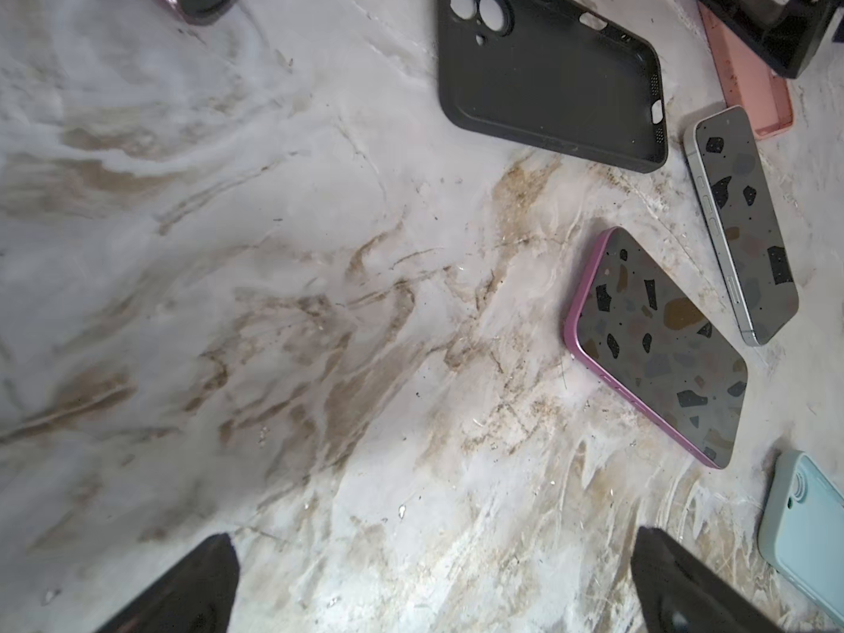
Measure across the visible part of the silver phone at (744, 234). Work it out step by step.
True size ≈ 14.4 cm
Opposite edges: (711, 116), (773, 335)
Apparent size = sqrt((773 - 711)^2 + (335 - 116)^2) = 228 px
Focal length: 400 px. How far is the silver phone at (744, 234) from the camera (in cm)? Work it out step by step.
Distance from the camera = focal length * true size / apparent size = 400 * 14.4 / 228 = 25.3 cm
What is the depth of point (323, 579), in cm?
14.2
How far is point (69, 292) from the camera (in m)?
0.118
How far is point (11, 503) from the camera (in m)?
0.108
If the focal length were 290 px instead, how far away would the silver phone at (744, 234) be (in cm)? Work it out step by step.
Distance from the camera = focal length * true size / apparent size = 290 * 14.4 / 228 = 18.3 cm
